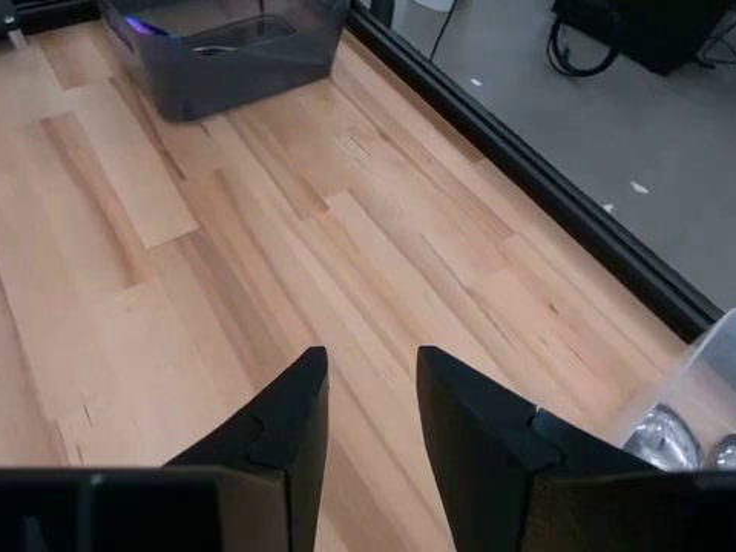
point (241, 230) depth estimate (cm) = 37
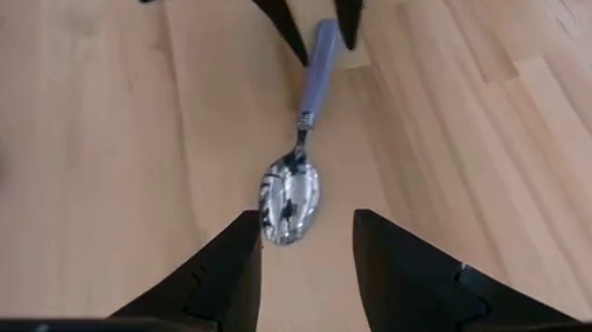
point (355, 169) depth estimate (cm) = 28
